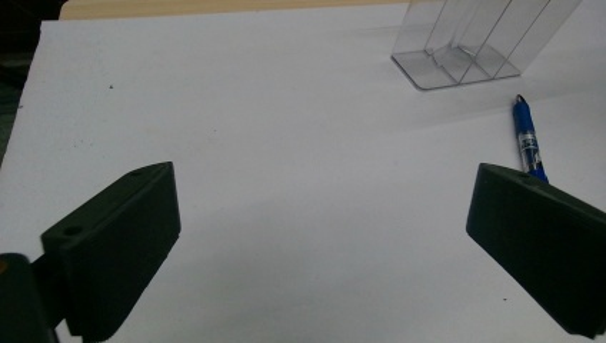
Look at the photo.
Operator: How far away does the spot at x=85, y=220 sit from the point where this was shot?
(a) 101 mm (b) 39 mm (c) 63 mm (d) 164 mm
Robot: c
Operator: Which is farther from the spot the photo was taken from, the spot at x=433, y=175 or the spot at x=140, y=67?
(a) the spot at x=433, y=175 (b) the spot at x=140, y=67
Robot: b
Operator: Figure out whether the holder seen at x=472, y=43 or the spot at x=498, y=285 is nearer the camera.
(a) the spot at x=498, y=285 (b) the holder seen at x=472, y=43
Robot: a
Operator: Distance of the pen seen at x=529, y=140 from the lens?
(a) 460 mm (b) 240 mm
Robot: b
